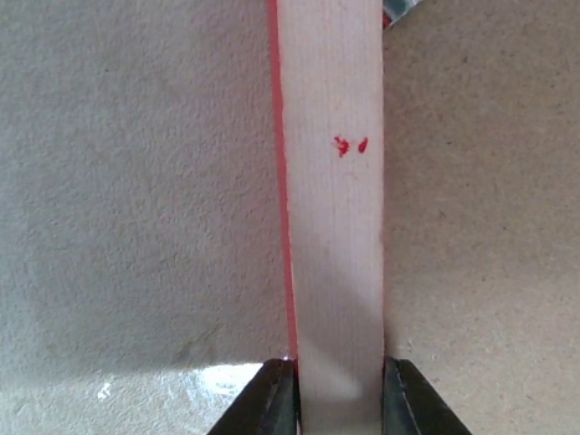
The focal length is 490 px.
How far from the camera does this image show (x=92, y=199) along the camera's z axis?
0.302 feet

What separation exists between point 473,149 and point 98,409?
3.62 inches

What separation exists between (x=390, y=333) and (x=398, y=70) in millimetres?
51

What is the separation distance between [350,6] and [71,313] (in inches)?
3.01

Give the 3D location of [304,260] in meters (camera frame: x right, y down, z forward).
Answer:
(0.002, 0.007, 0.078)

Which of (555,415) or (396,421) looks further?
(555,415)

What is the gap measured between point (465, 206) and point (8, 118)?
0.083 metres

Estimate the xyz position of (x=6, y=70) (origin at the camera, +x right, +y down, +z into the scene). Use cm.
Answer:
(-4.7, -2.5, 8.5)

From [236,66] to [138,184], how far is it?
0.092 ft

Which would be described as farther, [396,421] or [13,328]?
[13,328]

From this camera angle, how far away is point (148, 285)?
98 mm

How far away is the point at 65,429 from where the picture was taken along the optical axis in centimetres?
10.5

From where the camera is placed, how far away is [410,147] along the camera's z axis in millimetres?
86

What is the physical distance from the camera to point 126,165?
9.1 centimetres

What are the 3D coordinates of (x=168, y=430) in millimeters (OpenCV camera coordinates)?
(-26, 46, 108)

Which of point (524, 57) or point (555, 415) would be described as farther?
point (555, 415)

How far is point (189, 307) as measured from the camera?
0.328ft

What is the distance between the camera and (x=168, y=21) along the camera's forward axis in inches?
3.32

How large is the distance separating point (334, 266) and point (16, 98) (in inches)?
2.40

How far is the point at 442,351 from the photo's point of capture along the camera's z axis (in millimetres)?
98

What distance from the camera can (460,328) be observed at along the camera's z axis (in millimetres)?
97
